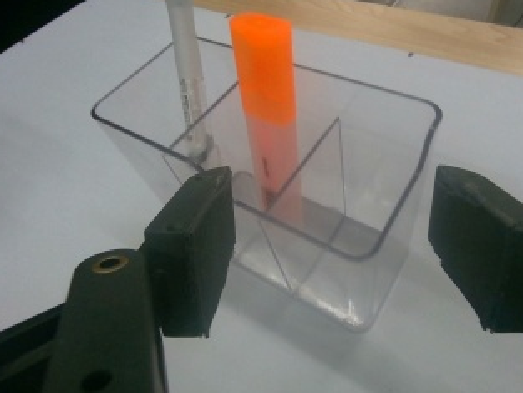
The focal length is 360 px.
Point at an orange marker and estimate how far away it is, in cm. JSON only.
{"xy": [266, 102], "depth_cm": 15.0}
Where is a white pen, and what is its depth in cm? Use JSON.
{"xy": [187, 77], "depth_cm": 17.1}
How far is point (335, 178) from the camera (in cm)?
19.4
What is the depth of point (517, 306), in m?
0.079
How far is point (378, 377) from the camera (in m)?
0.171
